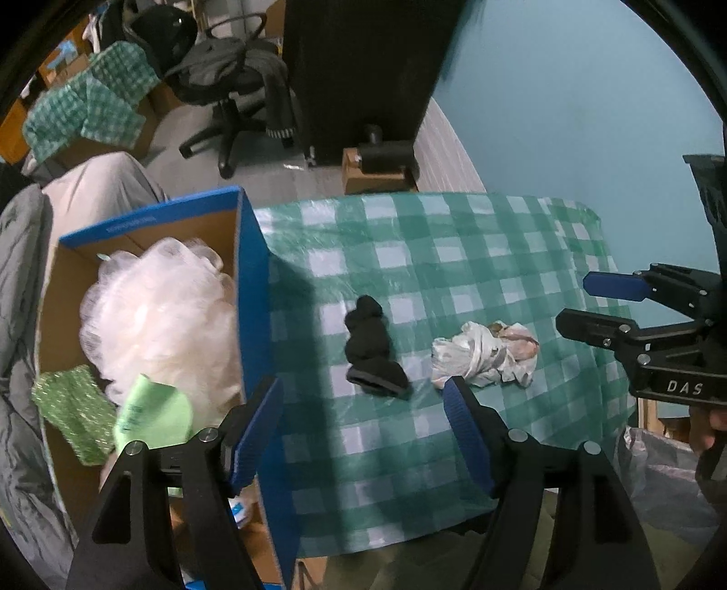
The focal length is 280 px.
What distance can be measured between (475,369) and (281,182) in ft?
3.735

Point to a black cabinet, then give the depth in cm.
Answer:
(364, 68), 64.6 cm

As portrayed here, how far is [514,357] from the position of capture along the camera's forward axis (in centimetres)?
24.5

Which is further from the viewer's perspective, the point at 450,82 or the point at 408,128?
the point at 408,128

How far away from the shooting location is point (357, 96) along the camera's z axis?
0.766m

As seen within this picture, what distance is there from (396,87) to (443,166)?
1.109ft

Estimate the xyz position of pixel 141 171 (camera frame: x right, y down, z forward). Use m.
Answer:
(-0.884, -0.541, 0.756)

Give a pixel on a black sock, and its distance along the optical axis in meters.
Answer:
(370, 350), 0.225 meters

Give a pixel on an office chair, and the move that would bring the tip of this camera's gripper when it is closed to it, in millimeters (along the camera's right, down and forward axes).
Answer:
[227, 91], offset (-468, -785, 541)

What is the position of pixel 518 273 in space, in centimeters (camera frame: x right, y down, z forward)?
(19.4, -4.0, 30.4)

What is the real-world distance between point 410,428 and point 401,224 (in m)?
0.215

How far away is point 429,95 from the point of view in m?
0.781

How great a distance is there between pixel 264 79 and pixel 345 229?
2.973ft

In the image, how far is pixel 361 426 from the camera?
0.796 feet

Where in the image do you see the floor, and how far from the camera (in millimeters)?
[327, 179], 1119 millimeters

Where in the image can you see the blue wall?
(568, 114)

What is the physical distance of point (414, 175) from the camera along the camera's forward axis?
1113 mm

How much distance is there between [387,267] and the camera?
0.938 feet

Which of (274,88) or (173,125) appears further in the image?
(173,125)

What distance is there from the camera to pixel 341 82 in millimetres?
690

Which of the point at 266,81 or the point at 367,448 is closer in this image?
the point at 367,448

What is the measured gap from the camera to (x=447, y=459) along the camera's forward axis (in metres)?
0.241

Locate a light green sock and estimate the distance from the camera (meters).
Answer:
(152, 413), 0.114 meters
